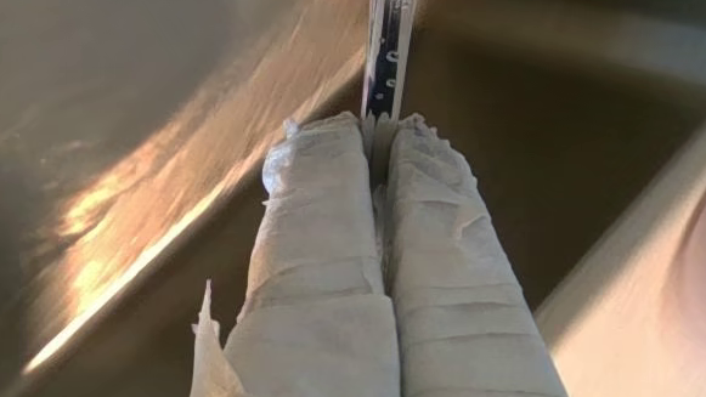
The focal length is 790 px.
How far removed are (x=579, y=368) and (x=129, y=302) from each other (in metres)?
0.238

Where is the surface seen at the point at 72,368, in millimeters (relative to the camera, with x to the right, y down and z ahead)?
(-149, 90, 406)

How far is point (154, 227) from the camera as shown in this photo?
1.446ft

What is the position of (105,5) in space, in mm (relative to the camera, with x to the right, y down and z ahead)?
(-129, -100, 396)

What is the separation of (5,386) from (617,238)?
1.021 ft

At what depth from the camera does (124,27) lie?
40.5cm

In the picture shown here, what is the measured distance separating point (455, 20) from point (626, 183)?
0.166 meters

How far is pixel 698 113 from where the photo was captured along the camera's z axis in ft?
1.155

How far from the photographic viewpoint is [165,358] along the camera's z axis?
1.280 ft

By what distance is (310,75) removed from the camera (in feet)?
1.547

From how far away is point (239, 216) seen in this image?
444 millimetres

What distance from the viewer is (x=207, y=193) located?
1.483ft

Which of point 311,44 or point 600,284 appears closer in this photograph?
point 600,284

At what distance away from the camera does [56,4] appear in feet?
1.257

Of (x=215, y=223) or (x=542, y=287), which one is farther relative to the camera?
(x=215, y=223)

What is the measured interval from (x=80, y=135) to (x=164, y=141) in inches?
1.85

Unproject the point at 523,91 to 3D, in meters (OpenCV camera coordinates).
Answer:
(0.086, -0.055, 0.411)

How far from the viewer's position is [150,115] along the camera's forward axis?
42.6cm

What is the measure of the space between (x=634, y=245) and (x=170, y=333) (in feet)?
0.743

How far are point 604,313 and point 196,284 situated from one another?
0.209 meters
